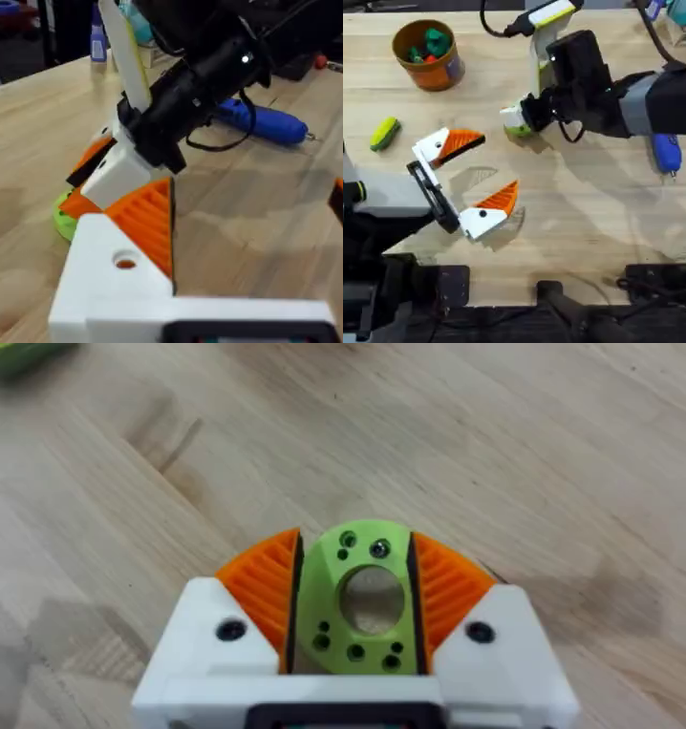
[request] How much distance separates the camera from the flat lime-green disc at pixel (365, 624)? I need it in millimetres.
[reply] 223 mm
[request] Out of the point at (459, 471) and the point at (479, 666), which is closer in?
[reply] the point at (479, 666)
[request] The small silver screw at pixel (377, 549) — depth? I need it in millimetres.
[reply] 217 mm
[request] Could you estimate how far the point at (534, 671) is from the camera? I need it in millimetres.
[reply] 123 mm
